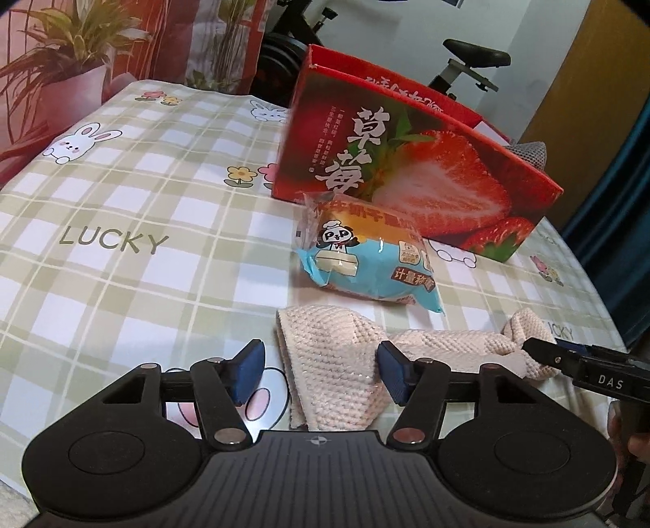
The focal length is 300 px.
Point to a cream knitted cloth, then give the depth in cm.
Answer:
[336, 365], 15.8 cm

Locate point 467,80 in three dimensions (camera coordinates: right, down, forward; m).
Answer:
(0.659, -0.862, 1.032)

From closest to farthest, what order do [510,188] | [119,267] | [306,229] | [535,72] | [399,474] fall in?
[399,474] → [119,267] → [306,229] → [510,188] → [535,72]

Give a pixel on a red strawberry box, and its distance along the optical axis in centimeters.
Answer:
(406, 174), 25.8 centimeters

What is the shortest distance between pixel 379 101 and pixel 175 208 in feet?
0.616

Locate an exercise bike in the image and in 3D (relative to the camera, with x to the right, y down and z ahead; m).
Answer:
(466,65), at (0.519, -0.737, 0.793)

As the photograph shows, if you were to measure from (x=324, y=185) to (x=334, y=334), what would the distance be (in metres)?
0.148

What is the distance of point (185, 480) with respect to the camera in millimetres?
43

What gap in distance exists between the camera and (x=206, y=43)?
552 millimetres

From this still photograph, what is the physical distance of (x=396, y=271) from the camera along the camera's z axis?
210 millimetres

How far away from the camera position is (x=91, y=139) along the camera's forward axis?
0.258m

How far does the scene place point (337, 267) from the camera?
0.199m

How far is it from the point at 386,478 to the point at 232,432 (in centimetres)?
3.5

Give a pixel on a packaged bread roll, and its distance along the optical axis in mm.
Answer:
(365,255), 203 mm

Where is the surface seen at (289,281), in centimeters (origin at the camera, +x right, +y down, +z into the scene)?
(-2.2, 0.5, 22.0)

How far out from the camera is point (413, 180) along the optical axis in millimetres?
263

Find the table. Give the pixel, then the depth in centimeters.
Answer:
[121, 202], 21.5 centimeters

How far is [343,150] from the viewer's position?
24.1 centimetres

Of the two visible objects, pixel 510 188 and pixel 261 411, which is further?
pixel 510 188

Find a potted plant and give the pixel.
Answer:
(68, 61)

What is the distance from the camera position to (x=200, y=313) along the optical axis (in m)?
0.180

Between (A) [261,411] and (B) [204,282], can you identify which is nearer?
(A) [261,411]

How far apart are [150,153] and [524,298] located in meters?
0.463
